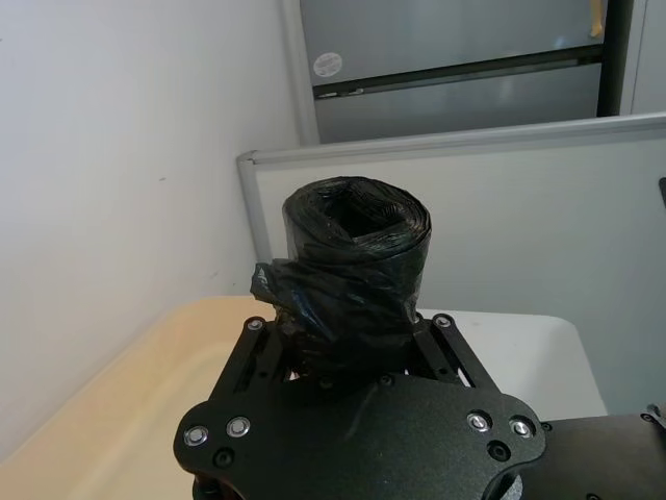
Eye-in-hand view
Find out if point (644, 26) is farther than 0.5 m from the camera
Yes.

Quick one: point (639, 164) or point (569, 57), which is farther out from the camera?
point (569, 57)

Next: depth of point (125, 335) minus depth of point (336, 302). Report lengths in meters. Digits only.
0.393

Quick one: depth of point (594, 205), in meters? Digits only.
0.597

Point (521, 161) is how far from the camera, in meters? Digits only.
0.601

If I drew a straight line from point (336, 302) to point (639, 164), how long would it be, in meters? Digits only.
0.627

